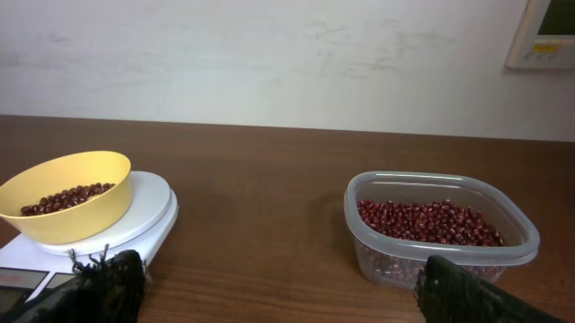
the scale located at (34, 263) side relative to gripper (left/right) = left
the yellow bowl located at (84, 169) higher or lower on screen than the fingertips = higher
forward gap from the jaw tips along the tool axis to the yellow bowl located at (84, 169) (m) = 0.238
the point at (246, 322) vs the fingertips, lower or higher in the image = lower
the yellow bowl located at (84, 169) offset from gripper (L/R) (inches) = left: 9.5
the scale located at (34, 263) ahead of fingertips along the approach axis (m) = 0.139
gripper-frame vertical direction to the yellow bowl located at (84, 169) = down
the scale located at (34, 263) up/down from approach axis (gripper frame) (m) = down: 0.134
